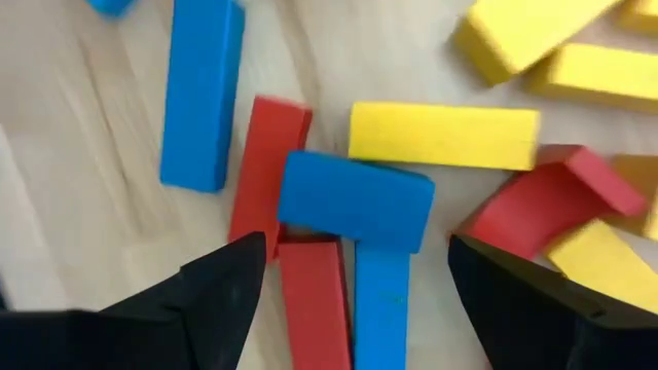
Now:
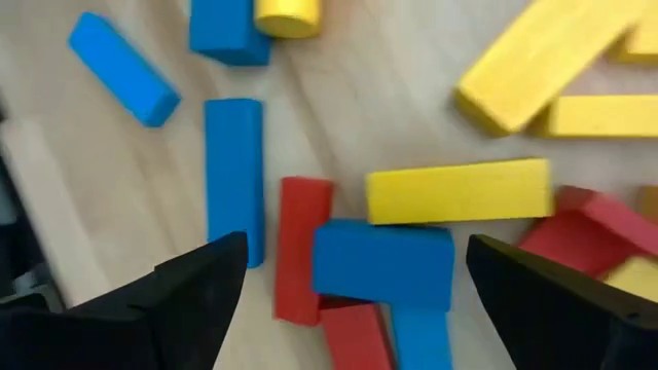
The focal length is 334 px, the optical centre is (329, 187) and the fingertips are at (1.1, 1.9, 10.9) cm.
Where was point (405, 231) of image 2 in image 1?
[383, 170]
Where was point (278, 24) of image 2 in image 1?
out of view
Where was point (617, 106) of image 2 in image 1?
[618, 62]
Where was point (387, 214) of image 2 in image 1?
[367, 148]
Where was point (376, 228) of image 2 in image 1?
[353, 162]
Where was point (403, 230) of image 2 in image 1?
[381, 169]
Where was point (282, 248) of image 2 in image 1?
[245, 173]
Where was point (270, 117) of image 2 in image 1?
[252, 27]
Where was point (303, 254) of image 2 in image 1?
[269, 181]
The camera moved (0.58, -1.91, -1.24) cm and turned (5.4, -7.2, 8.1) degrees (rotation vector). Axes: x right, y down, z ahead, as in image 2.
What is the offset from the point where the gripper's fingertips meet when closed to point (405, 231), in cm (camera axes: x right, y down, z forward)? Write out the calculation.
Match in image 1: (383, 170)
Lens distortion: small
Corrected for the turn = (383, 170) rotated by (-5.4, 7.2, -8.1) degrees = (426, 191)
Parallax in y = 191 - 231 = -40 px
Pixels from centre = 191 - 187 = 4 px
Depth = (focal length * move down - pixels from centre * move ahead) / parallax = (334 * (-1.91) - 4 * (-1.24)) / (-40) = (-637.94 - (-4.96)) / (-40) = -632.98 / (-40) = 15.8 cm
Right of the camera = (x - centre x) * depth / focal length = (405 - 329) * 15.8 / 334 = 3.6 cm
Down from the camera = (y - centre y) * depth / focal length = (231 - 187) * 15.8 / 334 = 2.1 cm
Offset = (right, down, depth) - fingertips = (3.6, 2.1, 15.8) - (1.1, 1.9, 10.9) = (2.5, 0.2, 4.9) cm
Between the fingers? no
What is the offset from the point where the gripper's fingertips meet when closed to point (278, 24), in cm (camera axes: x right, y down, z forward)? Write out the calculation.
Match in image 1: out of view, so can't triangulate
Depth by eye: about 15.5 cm
Right of the camera = (x - centre x) * depth / focal length = (278 - 329) * 15.5 / 334 = -2.4 cm
Down from the camera = (y - centre y) * depth / focal length = (24 - 187) * 15.5 / 334 = -7.6 cm
Offset = (right, down, depth) - fingertips = (-2.4, -7.6, 15.5) - (1.1, 1.9, 10.9) = (-3.5, -9.5, 4.6) cm
Between the fingers? no
